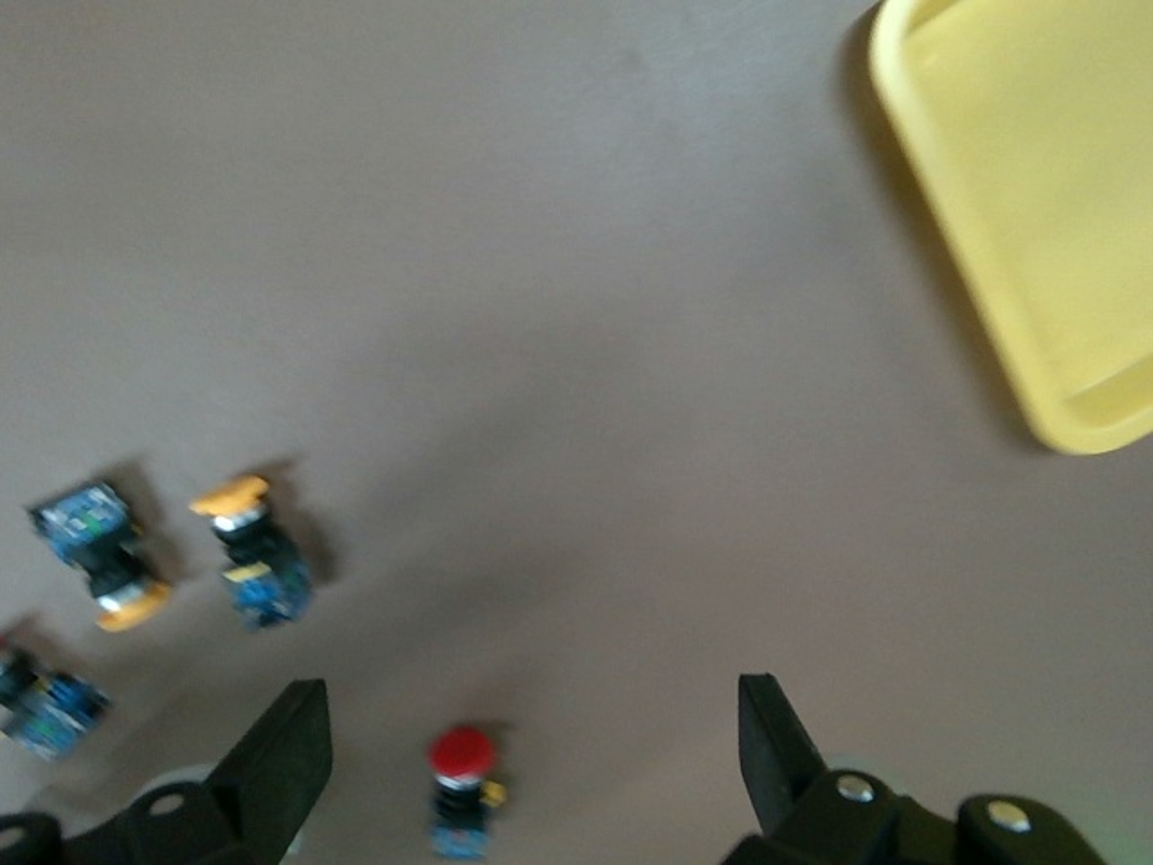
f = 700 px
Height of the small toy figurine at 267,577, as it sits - 37 millimeters
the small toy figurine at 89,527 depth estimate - 369 millimeters
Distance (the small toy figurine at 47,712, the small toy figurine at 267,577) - 176 millimeters
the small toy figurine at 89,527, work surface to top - 40 millimeters
